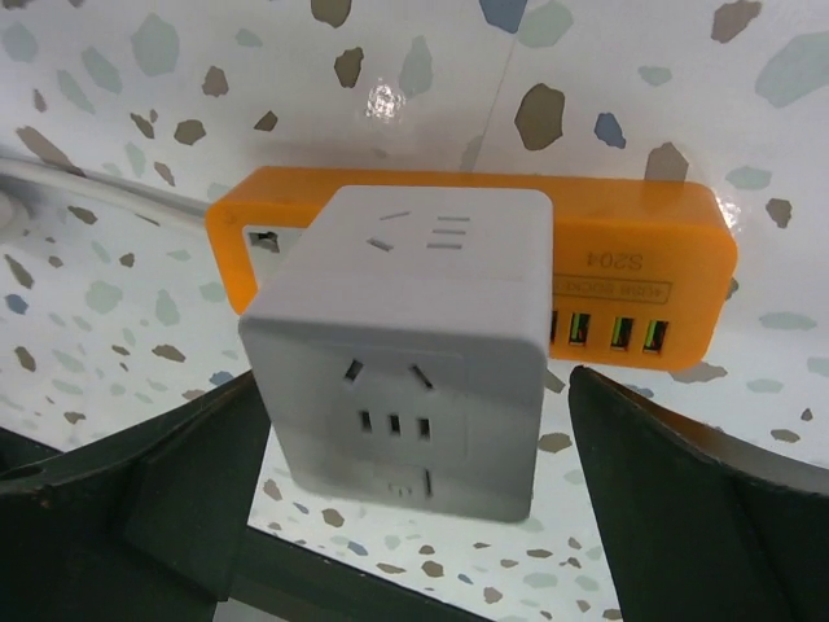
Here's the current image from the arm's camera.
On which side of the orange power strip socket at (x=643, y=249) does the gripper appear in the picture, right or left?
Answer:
left
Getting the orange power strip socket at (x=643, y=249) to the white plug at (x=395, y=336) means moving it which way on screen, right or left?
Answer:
left
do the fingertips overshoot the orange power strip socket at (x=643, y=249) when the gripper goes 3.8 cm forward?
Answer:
yes
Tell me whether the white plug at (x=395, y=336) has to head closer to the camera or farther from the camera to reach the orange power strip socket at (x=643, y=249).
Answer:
farther
